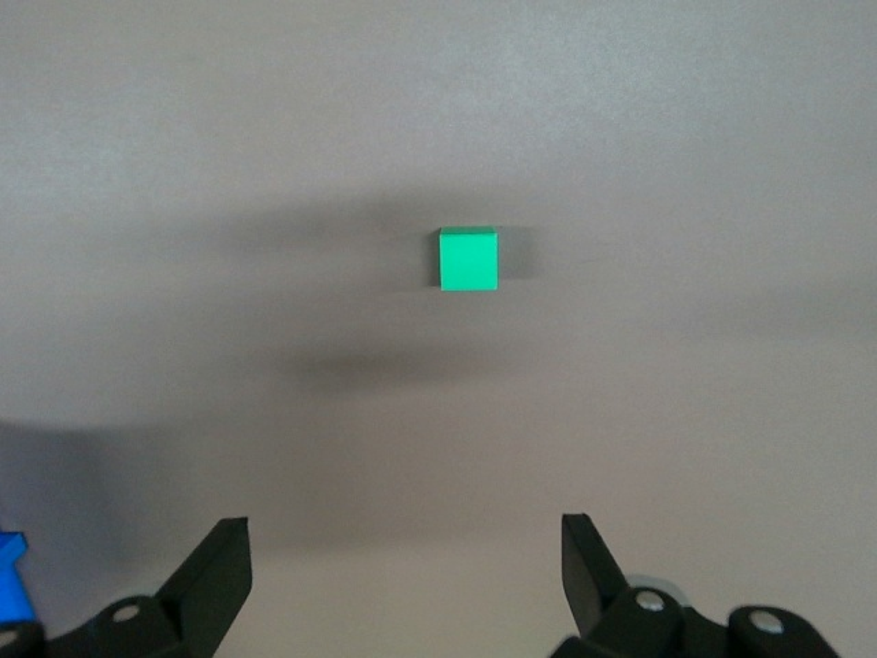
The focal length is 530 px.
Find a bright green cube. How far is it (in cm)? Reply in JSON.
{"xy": [467, 247], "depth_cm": 32.8}
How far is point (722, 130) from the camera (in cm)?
32.4
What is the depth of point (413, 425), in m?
0.404
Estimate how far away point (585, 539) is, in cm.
13.1
